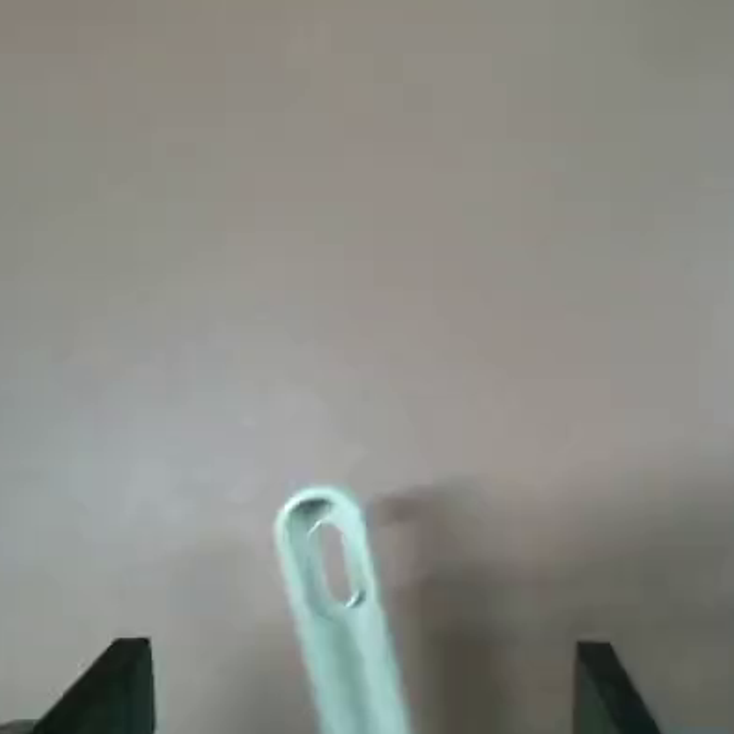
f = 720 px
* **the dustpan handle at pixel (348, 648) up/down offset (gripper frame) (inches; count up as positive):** -2.3
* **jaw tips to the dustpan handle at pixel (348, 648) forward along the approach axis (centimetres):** 12.7
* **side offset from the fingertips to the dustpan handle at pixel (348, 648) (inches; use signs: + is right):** -0.7
